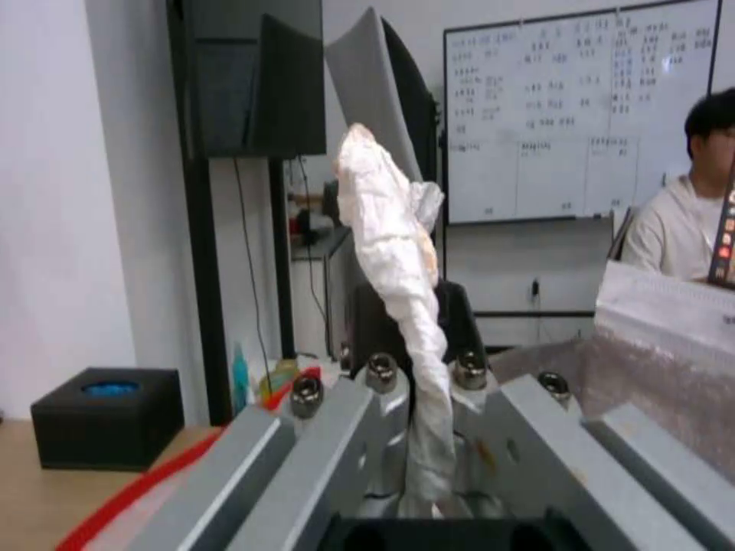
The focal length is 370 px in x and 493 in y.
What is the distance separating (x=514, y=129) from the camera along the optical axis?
2.61m

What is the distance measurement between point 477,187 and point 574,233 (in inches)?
33.78

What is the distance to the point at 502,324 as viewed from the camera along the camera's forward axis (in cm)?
296.7

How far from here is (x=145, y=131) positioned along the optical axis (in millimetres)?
768

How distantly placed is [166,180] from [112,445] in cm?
42.8

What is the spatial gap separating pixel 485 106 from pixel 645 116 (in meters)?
1.10

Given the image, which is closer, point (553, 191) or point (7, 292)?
point (7, 292)

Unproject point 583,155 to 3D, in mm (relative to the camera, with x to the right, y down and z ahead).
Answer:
(1507, -649, 2628)

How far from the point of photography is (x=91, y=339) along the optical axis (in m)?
0.74

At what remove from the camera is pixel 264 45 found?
1012 mm

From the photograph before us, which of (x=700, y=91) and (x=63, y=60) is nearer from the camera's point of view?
(x=63, y=60)

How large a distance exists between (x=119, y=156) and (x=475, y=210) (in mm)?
2347

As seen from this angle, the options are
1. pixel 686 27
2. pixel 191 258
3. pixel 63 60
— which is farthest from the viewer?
pixel 686 27

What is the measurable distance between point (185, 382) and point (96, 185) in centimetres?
39.5

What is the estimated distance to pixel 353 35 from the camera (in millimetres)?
1590

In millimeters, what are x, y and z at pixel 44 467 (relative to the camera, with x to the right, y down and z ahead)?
(-593, 259, 669)

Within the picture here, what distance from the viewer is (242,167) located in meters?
1.18

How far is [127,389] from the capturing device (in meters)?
0.70

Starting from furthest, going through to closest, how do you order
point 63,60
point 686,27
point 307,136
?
point 686,27 → point 307,136 → point 63,60

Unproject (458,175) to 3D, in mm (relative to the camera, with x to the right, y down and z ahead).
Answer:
(637, -550, 2680)

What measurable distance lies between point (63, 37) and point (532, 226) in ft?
9.40

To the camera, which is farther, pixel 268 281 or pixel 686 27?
pixel 686 27

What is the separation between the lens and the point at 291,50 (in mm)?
1209
